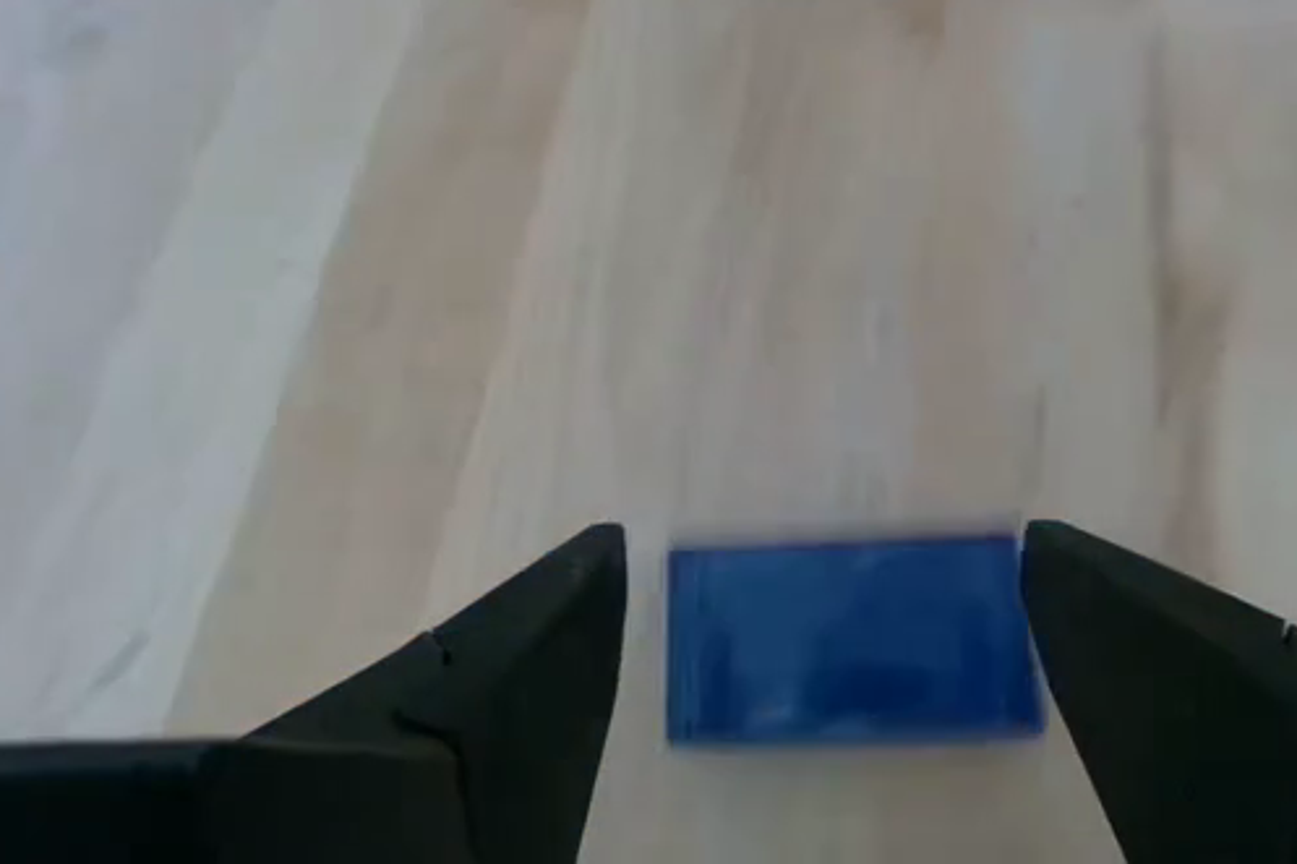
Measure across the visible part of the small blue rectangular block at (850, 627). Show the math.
Actual size: about 3.4 cm
Opposite edges: (848, 539), (855, 746)
Size in pixels = sqrt((855 - 848)^2 + (746 - 539)^2) = 207 px
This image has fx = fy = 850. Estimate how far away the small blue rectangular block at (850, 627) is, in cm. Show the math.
Distance from the camera = focal length * actual size / size in pixels = 850 * 3.4 / 207 = 14.0 cm
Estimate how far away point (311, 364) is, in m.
0.192
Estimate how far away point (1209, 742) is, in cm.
7.0
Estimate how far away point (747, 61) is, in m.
0.207
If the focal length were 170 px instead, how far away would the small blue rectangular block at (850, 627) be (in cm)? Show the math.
Distance from the camera = focal length * actual size / size in pixels = 170 * 3.4 / 207 = 2.8 cm
